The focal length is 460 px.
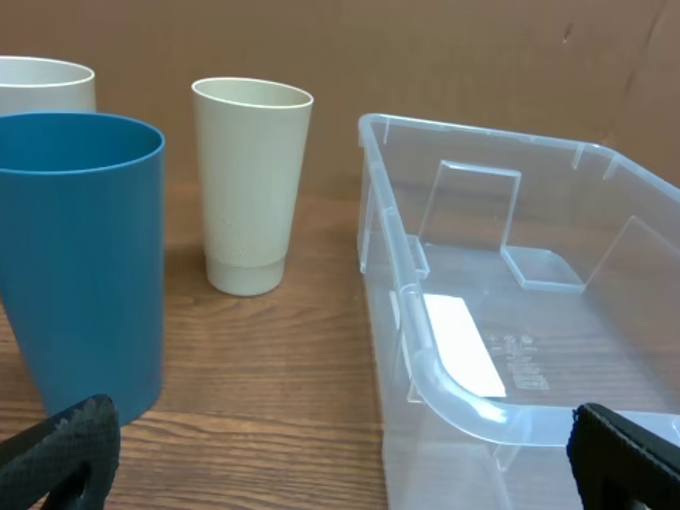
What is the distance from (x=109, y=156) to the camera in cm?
25.2

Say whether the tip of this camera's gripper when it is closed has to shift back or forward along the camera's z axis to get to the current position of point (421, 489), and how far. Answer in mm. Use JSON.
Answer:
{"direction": "forward", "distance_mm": 103}

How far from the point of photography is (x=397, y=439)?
0.758ft

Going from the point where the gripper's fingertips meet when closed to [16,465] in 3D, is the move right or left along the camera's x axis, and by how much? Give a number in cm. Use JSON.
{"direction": "left", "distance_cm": 4.8}

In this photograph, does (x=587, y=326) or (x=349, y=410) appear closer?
(x=349, y=410)

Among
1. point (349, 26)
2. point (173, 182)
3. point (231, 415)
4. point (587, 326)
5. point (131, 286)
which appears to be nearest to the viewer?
point (131, 286)

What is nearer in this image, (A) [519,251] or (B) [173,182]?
(A) [519,251]

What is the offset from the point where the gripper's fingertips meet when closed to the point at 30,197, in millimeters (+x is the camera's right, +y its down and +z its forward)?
(-123, -57, 87)

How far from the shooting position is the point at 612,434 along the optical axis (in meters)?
0.08

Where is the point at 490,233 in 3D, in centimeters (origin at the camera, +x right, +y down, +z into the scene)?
(17.1, -2.5, 51.9)

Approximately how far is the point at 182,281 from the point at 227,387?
0.439 feet

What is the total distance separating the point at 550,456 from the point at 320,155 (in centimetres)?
48.9

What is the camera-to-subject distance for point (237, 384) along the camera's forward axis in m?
0.31

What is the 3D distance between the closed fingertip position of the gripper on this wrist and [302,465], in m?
0.20

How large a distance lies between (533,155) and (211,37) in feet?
1.23

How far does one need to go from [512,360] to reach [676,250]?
6.33 inches

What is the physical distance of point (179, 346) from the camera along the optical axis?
13.35 inches

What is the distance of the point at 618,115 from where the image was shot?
57.1 centimetres

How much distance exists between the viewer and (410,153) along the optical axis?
0.47 metres

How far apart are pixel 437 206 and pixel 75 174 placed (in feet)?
1.27

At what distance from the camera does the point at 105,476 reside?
3.58 inches

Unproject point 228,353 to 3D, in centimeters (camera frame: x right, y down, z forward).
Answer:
(-8.1, 7.2, 33.8)

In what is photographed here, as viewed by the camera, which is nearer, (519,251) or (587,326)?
(587,326)

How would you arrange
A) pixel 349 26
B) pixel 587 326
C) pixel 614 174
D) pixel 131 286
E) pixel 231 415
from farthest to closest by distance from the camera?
pixel 349 26
pixel 614 174
pixel 587 326
pixel 231 415
pixel 131 286

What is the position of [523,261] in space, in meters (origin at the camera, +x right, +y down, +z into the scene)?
(0.206, 0.007, 0.513)

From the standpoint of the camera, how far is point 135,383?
0.874ft
